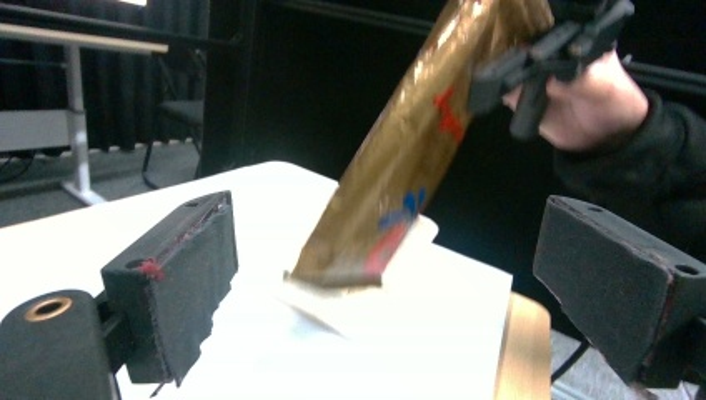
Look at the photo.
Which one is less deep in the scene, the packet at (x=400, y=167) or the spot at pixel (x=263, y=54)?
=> packet at (x=400, y=167)
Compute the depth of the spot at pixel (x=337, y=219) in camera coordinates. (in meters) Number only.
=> 0.18
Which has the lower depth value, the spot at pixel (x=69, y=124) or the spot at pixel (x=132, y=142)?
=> spot at pixel (x=69, y=124)
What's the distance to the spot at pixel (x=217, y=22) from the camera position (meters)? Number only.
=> 1.44
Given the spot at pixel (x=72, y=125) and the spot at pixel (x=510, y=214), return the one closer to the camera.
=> spot at pixel (x=510, y=214)
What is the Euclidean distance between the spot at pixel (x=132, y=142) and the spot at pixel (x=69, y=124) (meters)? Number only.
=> 0.81
